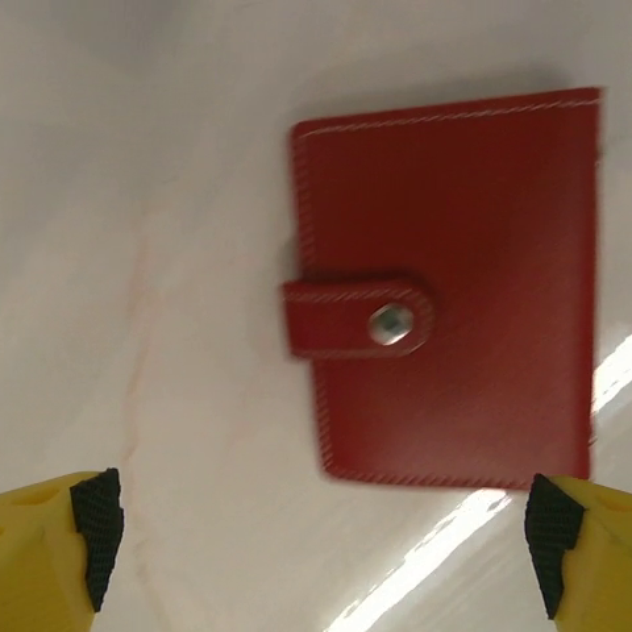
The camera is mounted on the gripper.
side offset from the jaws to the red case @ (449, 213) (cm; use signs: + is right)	3
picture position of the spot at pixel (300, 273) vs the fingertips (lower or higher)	higher
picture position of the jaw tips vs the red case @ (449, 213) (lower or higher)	lower
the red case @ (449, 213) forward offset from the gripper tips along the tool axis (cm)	6
